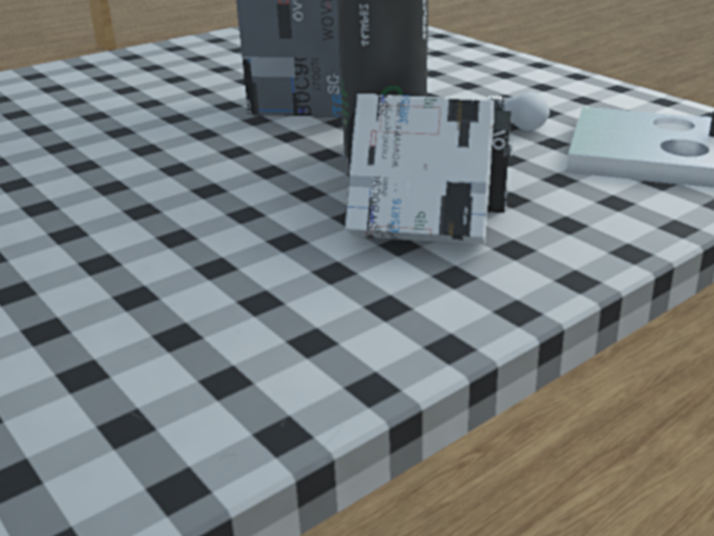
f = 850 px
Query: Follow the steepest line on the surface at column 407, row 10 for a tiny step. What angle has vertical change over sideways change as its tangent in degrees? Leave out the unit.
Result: 90
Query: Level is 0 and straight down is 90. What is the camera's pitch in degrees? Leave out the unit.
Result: 30
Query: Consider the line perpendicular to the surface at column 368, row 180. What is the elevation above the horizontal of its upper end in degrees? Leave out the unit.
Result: 37
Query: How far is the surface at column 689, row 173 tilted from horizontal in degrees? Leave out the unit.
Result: 89
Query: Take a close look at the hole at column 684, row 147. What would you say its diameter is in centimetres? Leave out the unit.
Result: 3
